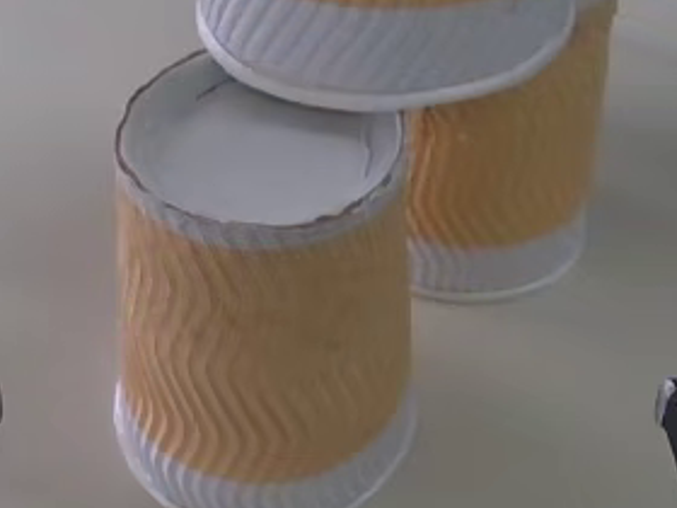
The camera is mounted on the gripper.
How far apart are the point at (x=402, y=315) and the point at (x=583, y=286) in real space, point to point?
87 millimeters.
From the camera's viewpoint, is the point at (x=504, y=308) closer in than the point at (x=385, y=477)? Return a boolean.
False
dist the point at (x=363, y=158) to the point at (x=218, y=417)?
57 millimeters.
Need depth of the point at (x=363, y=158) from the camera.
170 millimeters.
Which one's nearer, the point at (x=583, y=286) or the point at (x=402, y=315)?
The point at (x=402, y=315).
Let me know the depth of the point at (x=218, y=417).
183 millimeters.
